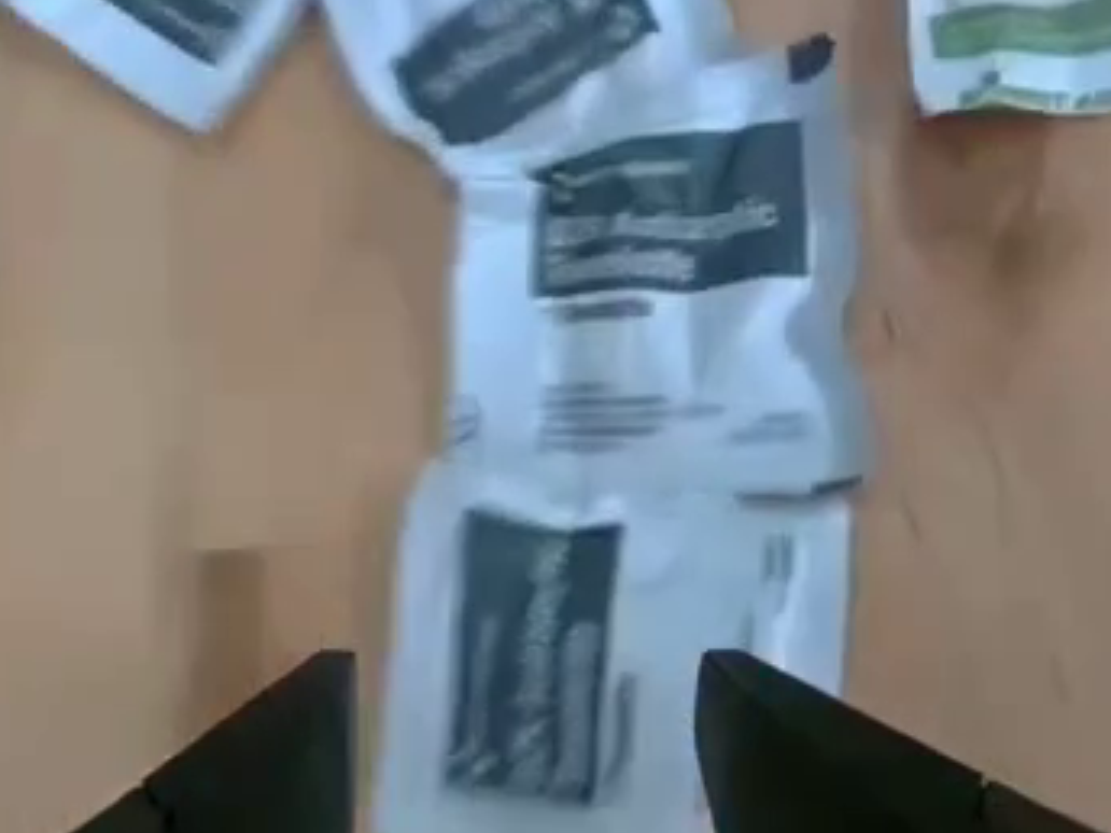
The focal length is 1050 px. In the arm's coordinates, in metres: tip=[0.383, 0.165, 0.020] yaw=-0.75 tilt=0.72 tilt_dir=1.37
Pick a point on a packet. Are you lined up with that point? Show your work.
Packet: at (570, 589)
Spot straight below the gripper: (608, 698)
Offset right in the picture: about -0.005 m
Offset up in the picture: about 0.014 m
Picture right, in the arm's axes = (cos(yaw), sin(yaw)) = (cos(-0.75), sin(-0.75)) = (0.732, -0.682)
Picture up, in the arm's axes = (-sin(yaw), cos(yaw)) = (0.682, 0.732)
Move = offset right * picture right + offset up * picture up = -0.005 * (0.732, -0.682) + 0.014 * (0.682, 0.732) = (0.006, 0.014) m
Goal = tip + move = (0.383, 0.165) + (0.006, 0.014) = (0.389, 0.179) m
Distance to move = sqrt(0.006^2 + 0.014^2) = 0.015 m
Lined up (within 0.02 m)? 0.015 < 0.02, so yes
